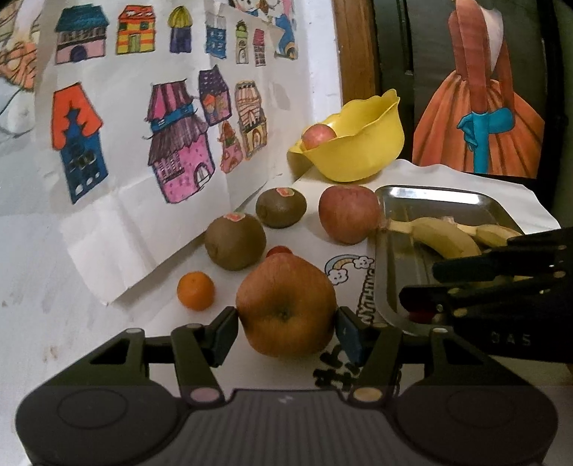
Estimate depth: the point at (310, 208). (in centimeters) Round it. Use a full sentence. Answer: The point at (310, 208) is at a depth of 39 cm.
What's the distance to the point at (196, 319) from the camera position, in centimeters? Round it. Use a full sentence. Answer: From the viewpoint of this photo, the point at (196, 319) is 21 cm away.
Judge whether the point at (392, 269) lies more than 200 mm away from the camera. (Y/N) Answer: Y
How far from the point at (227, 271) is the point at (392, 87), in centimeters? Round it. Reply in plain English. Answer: Straight-line distance, the point at (392, 87) to the point at (227, 271): 74 cm.
